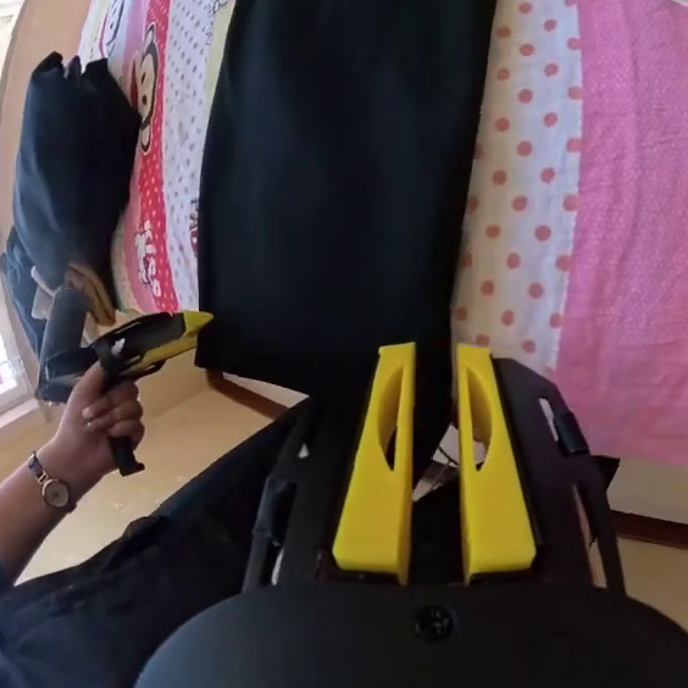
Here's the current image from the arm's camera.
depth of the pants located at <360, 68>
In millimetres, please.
About 150 mm.

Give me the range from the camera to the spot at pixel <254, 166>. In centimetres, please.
The spot at pixel <254, 166> sits about 21 cm away.

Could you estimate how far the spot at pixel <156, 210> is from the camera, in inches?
Estimated at 13 in.

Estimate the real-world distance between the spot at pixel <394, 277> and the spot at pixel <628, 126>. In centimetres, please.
Straight line: 13 cm.

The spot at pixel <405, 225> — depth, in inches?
Its depth is about 6 in.

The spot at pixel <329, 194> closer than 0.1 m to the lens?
No.

